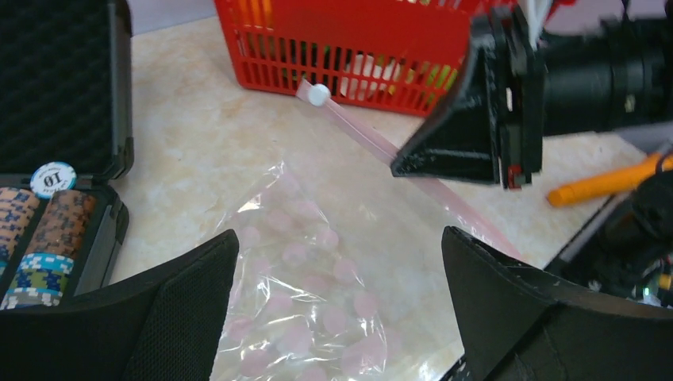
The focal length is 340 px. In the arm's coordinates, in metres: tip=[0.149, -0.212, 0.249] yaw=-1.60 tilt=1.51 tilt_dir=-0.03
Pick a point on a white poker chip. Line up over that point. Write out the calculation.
White poker chip: pixel (55, 176)
Where the gripper would land: (311, 354)
Error right in the image ≈ -0.278 m
Error up in the image ≈ 0.146 m
Image right, in the arm's axes = (cos(yaw), sin(yaw)) = (cos(-1.60), sin(-1.60)) = (-0.029, -1.000)
Image up, in the arm's axes = (-sin(yaw), cos(yaw)) = (1.000, -0.029)
Move = error right · image right + error up · image up = -0.278 · (-0.029, -1.000) + 0.146 · (1.000, -0.029) = (0.154, 0.274) m
Target = tip + move = (0.149, -0.212) + (0.154, 0.274) = (0.303, 0.062) m
Length of the move = √(0.154² + 0.274²) = 0.314 m
Lined up already (within 0.02 m)? 0.314 ≥ 0.02, so no
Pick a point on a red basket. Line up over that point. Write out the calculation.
Red basket: pixel (379, 48)
Where the gripper would land: (311, 354)
Error right in the image ≈ 0.063 m
Error up in the image ≈ 0.353 m
Image right, in the arm's axes = (cos(yaw), sin(yaw)) = (cos(-1.60), sin(-1.60)) = (-0.029, -1.000)
Image up, in the arm's axes = (-sin(yaw), cos(yaw)) = (1.000, -0.029)
Move = error right · image right + error up · image up = 0.063 · (-0.029, -1.000) + 0.353 · (1.000, -0.029) = (0.351, -0.073) m
Target = tip + move = (0.149, -0.212) + (0.351, -0.073) = (0.500, -0.285) m
Length of the move = √(0.351² + (-0.073)²) = 0.359 m
Lined up already (within 0.02 m)? 0.359 ≥ 0.02, so no
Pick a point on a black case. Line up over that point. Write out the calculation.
Black case: pixel (63, 37)
Where the gripper would land: (311, 354)
Error right in the image ≈ -0.289 m
Error up in the image ≈ 0.272 m
Image right, in the arm's axes = (cos(yaw), sin(yaw)) = (cos(-1.60), sin(-1.60)) = (-0.029, -1.000)
Image up, in the arm's axes = (-sin(yaw), cos(yaw)) = (1.000, -0.029)
Move = error right · image right + error up · image up = -0.289 · (-0.029, -1.000) + 0.272 · (1.000, -0.029) = (0.280, 0.281) m
Target = tip + move = (0.149, -0.212) + (0.280, 0.281) = (0.429, 0.069) m
Length of the move = √(0.280² + 0.281²) = 0.397 m
Lined up already (within 0.02 m)? 0.397 ≥ 0.02, so no
